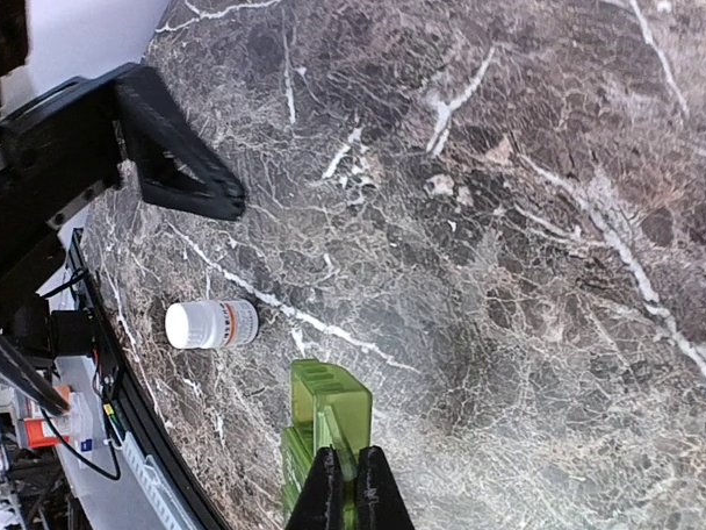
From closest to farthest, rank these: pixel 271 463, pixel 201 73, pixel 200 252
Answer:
pixel 271 463, pixel 200 252, pixel 201 73

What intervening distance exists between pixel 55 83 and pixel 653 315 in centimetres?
67.6

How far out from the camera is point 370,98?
0.23 m

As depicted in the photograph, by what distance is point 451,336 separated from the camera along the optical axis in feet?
0.64

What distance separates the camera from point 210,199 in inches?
5.78

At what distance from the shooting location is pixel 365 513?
2.60 inches

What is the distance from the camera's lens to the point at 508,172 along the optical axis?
0.595ft

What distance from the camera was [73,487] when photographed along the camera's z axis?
23.60 inches

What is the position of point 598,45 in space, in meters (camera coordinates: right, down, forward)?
(0.123, -0.109, 0.152)

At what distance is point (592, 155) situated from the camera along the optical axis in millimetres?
157

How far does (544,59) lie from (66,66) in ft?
1.91

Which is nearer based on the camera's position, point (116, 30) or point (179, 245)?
point (179, 245)

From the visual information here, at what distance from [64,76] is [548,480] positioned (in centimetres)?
67.6

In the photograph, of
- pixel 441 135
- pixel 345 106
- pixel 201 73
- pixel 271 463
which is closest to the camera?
pixel 441 135

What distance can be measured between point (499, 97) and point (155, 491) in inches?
19.49

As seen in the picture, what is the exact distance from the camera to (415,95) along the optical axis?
0.21 meters

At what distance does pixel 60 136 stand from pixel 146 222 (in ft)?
0.93

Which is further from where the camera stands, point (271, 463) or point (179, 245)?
point (179, 245)

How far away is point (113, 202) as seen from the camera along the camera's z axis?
0.46m

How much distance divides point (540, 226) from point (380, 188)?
92 mm

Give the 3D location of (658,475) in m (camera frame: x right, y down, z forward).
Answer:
(0.141, 0.097, 0.128)

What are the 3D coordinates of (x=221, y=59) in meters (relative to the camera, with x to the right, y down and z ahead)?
(-0.124, -0.194, 0.329)
